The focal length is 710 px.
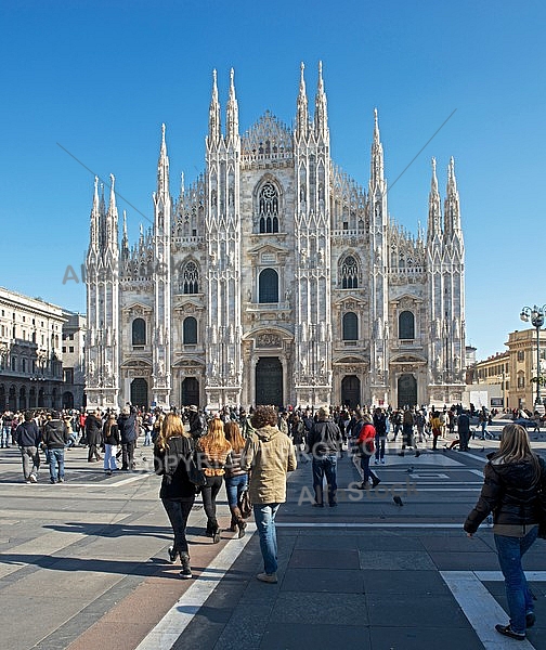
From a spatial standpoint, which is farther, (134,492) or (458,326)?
(458,326)

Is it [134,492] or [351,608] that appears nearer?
[351,608]

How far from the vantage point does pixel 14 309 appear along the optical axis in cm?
6475

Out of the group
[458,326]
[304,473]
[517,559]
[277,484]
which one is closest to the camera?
[517,559]

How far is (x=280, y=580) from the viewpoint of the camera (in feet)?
23.9

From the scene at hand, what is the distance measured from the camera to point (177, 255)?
161ft

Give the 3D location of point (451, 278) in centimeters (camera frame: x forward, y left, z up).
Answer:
(4566, -1153, 298)

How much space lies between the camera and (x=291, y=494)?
13.8 metres

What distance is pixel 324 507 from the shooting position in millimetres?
12047

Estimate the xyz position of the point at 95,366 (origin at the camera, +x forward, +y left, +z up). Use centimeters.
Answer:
(4906, 1231, -290)

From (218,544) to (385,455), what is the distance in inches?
584

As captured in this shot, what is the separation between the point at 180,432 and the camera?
26.0 ft

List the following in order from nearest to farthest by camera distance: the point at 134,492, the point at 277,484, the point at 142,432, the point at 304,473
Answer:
the point at 277,484, the point at 134,492, the point at 304,473, the point at 142,432

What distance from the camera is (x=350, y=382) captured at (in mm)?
47250

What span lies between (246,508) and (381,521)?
6.80ft

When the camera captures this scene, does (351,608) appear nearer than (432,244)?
Yes

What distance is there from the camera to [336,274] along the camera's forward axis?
4747cm

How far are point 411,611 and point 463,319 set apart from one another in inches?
1606

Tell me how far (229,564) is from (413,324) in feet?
132

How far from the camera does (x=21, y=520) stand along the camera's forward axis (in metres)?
10.7

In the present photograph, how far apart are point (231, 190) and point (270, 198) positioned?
2.84 metres

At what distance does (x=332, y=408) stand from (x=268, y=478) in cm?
3357

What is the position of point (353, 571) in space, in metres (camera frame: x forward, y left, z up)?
(7.56, -0.86, -2.64)
